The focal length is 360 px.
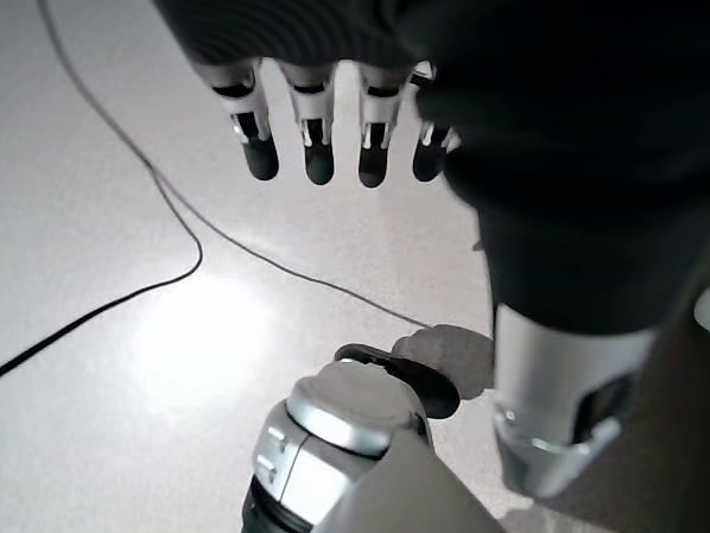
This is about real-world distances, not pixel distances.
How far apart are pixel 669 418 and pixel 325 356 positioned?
1.657ft

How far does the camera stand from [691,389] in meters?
0.530

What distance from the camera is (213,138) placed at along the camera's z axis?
668 mm

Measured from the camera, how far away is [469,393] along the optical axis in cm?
53.3

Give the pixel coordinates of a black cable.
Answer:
[200, 258]

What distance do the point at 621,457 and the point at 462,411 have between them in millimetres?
229

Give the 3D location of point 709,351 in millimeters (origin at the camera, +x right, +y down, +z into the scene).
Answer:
(516, 127, 540)

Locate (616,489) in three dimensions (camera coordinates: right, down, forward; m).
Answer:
(0.369, 0.315, 0.500)

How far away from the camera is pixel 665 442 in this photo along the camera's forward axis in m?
0.514

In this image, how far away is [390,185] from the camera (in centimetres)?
63.5

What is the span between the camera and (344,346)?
55.3cm

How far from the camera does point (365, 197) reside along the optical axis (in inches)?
24.82

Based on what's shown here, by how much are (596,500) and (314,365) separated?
444 millimetres

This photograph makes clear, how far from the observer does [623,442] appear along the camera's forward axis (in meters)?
0.519

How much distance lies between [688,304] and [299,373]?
0.594 meters
